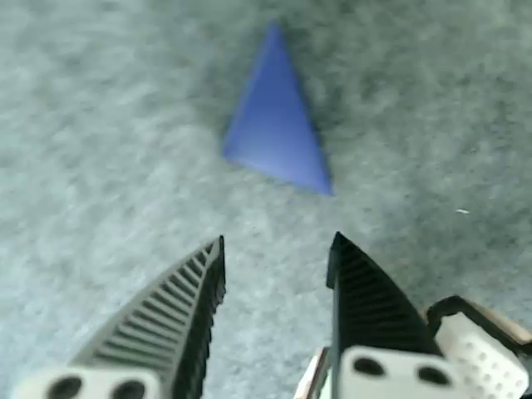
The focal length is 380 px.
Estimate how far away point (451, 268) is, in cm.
18.4
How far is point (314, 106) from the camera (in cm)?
13.6
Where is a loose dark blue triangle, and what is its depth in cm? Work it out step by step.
Pixel: (278, 128)
Edges: (227, 134), (305, 108)
Apparent size = √((305 − 227)² + (134 − 108)²) = 82 px
Real size ≈ 3.0 cm
Depth = focal length × real size / apparent size = 380 × 3.0 / 82 = 13.9 cm
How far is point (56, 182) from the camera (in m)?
0.144
